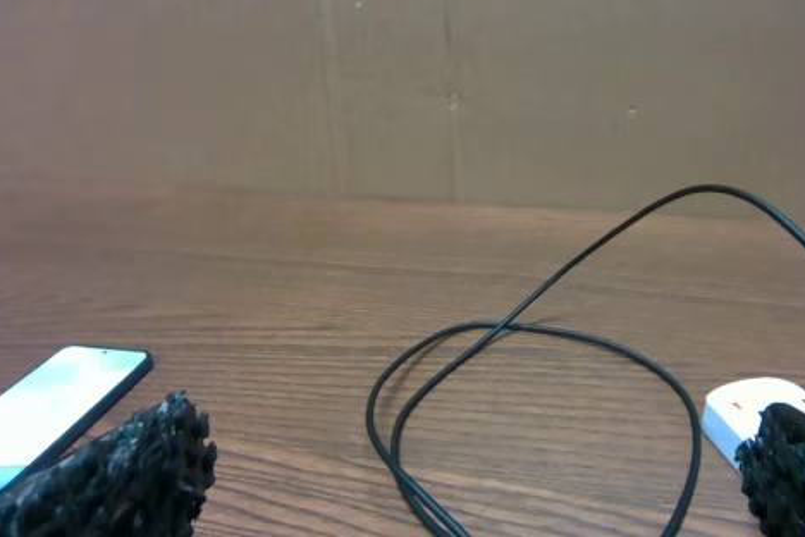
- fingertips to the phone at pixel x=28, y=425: 38.9 centimetres
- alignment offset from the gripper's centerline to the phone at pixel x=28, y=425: 28.6 centimetres left, 18.5 centimetres down
